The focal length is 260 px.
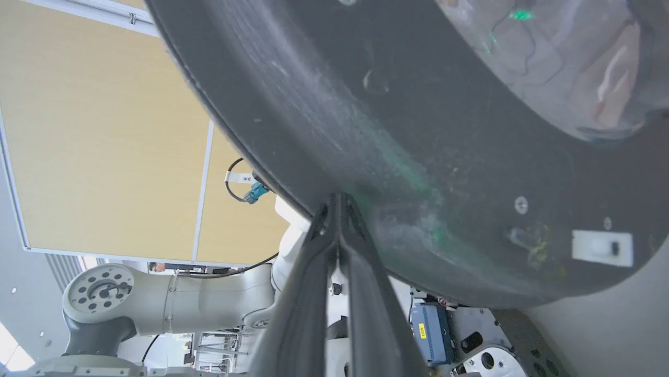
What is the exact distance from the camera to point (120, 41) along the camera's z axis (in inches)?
33.93

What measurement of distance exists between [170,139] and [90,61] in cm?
35.1

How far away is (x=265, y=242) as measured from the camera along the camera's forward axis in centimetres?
109.4

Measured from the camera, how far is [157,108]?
3.055ft

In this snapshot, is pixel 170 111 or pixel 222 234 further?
pixel 222 234

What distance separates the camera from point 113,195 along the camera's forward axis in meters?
0.935

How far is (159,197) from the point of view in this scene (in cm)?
98.3

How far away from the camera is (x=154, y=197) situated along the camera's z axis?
38.47 inches

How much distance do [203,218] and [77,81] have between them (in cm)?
62.9

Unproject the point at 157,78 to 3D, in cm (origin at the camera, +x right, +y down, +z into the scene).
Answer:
(-63.4, -38.4, 91.5)

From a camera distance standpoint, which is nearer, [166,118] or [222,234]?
[166,118]

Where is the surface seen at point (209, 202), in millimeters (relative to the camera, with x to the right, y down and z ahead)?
(-496, 68, 1035)

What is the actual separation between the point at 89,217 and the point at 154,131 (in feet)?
1.257

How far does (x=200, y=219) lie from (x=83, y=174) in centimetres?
42.4

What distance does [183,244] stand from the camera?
40.79 inches

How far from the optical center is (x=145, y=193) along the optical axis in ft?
3.168

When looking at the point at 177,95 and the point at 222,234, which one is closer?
the point at 177,95

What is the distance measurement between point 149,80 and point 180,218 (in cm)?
51.9

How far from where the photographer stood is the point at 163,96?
93.1 centimetres

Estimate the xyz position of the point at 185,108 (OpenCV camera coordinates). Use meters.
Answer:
(-0.553, -0.288, 0.958)

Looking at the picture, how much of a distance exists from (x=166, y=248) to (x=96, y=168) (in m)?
0.385
